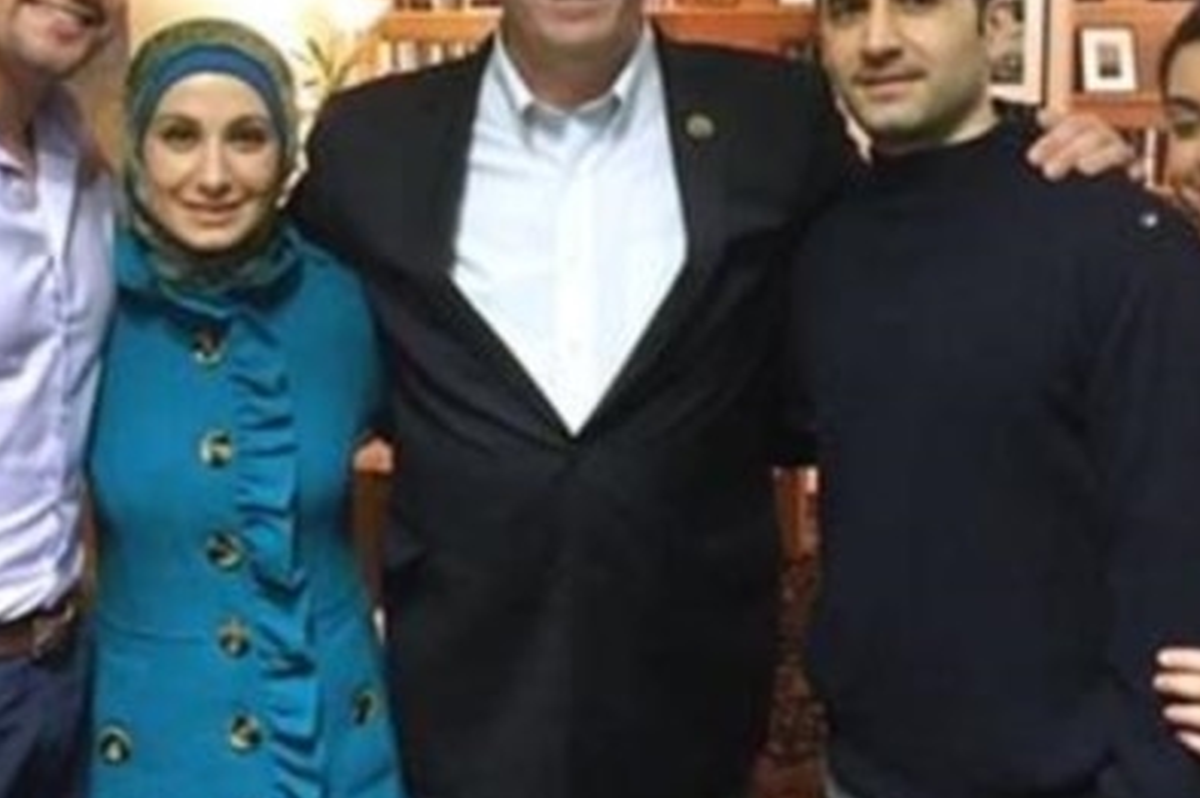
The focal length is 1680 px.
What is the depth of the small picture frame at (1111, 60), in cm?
594.5
